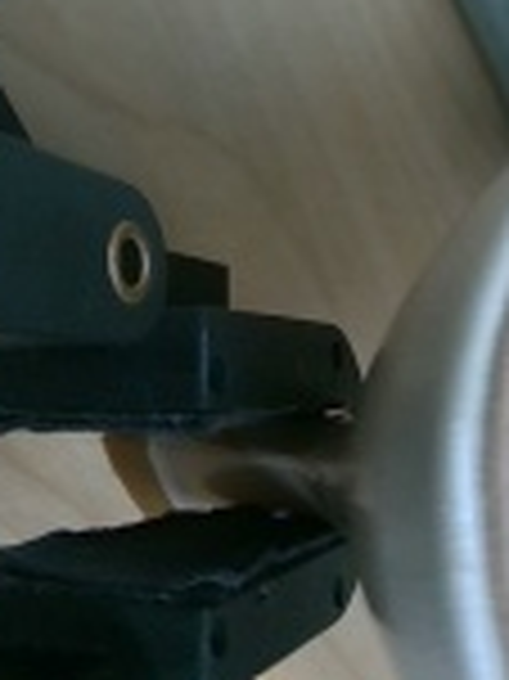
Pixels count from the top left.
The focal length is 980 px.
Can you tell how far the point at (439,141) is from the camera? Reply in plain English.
16.3 centimeters, roughly.

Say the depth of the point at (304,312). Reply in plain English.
Approximately 15.5 centimeters.

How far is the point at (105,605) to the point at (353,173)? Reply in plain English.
9.4 centimeters or so.

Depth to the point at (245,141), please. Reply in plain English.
It's about 14.8 centimeters away.

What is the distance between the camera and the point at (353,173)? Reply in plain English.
Approximately 15.6 centimeters.

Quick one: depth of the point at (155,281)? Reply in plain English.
The point at (155,281) sits about 8.0 centimeters away.

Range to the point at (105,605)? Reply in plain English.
About 8.2 centimeters.

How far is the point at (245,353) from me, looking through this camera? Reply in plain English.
Maybe 8.8 centimeters.

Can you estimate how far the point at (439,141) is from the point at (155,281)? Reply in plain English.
It's about 9.6 centimeters.

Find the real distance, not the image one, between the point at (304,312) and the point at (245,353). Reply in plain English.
Approximately 6.7 centimeters.

